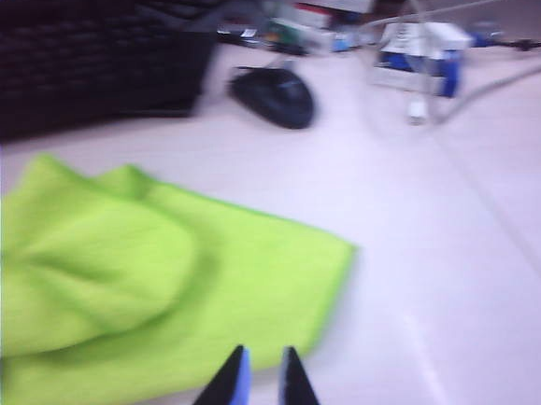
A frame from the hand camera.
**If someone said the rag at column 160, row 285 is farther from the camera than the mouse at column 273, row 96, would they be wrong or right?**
Wrong.

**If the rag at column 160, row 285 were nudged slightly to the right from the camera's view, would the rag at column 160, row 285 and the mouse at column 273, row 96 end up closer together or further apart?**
Closer together.

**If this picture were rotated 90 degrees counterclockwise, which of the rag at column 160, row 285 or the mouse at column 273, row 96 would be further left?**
The mouse.

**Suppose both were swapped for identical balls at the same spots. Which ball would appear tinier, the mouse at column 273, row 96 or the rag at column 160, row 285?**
The mouse.

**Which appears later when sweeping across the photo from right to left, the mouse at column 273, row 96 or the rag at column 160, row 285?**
The rag.

